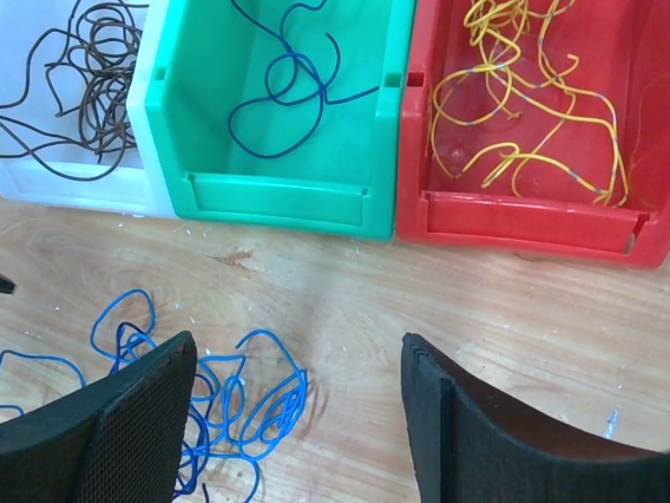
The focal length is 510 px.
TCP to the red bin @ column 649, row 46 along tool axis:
0.156 metres
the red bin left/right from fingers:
0.161 metres right
